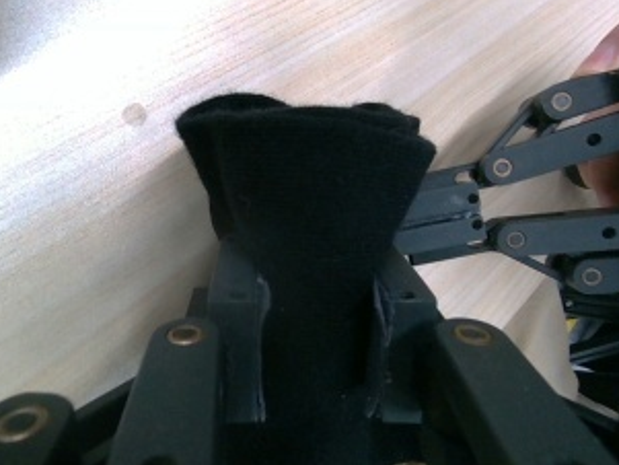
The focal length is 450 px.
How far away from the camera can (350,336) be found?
3.65 inches

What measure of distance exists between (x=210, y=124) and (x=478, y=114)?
0.155 m

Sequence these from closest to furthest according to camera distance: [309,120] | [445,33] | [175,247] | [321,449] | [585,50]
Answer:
[309,120] → [321,449] → [175,247] → [445,33] → [585,50]

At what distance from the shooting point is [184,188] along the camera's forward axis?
12.8 cm

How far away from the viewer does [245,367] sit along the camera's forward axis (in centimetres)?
7.9

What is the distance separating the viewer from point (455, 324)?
7.7cm

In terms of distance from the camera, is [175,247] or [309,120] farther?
[175,247]

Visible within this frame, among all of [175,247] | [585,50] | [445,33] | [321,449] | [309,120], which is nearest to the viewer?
[309,120]

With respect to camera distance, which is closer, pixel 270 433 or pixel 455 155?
pixel 270 433

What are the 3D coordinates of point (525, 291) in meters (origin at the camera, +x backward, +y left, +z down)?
(-0.218, -0.099, 0.027)

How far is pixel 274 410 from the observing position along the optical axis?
93 millimetres

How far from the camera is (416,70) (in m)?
0.179

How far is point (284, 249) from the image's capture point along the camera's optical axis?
86 millimetres

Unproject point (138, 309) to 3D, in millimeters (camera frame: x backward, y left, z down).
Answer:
(-120, 48, 22)

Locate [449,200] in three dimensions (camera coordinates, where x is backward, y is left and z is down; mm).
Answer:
(-140, -41, -10)

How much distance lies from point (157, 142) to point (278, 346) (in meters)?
0.069

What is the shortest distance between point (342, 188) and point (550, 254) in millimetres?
89

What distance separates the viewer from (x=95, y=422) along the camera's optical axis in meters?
0.063

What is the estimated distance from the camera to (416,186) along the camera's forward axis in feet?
0.288

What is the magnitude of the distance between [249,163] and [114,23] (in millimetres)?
72

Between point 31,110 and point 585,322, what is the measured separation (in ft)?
4.799

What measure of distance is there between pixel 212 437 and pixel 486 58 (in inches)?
7.90

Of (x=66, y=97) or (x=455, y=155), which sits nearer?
(x=66, y=97)
